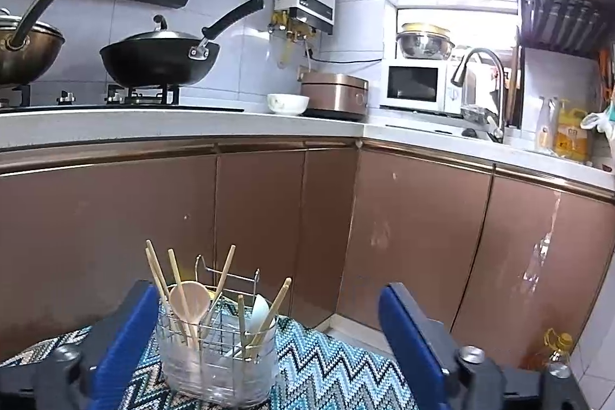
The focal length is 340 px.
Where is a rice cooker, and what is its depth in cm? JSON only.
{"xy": [334, 93], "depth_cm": 140.3}
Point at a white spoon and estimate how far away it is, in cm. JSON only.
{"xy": [261, 312], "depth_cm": 36.7}
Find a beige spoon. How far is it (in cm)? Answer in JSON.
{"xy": [189, 305], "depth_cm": 37.9}
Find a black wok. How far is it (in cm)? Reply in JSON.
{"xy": [158, 58], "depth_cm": 69.2}
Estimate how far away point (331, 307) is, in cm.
120.1
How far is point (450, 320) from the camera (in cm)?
92.2
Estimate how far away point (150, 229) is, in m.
0.55
